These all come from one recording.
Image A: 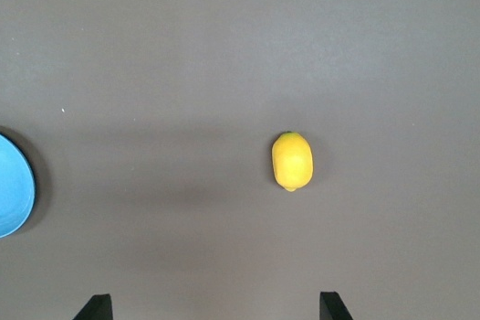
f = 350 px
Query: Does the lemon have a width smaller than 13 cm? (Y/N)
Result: Y
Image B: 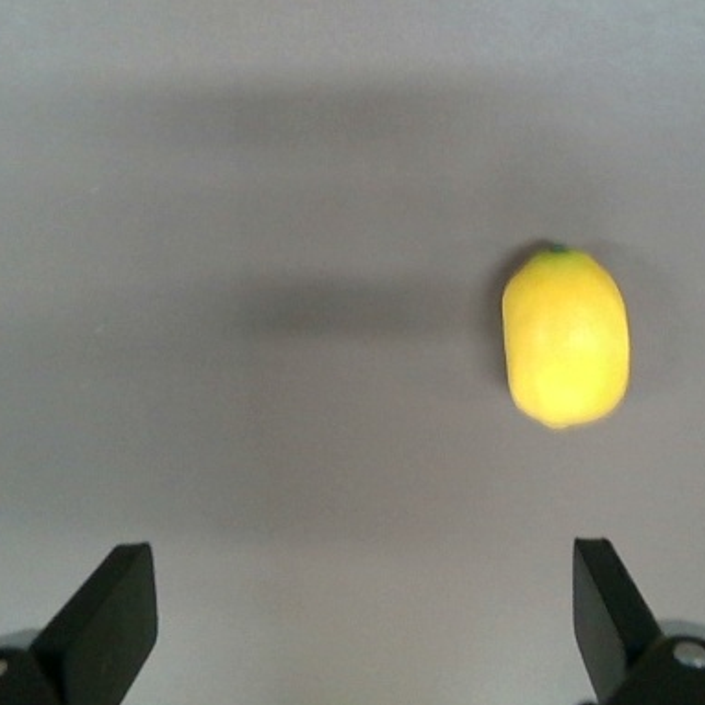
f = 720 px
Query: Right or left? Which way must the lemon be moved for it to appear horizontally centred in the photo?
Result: left
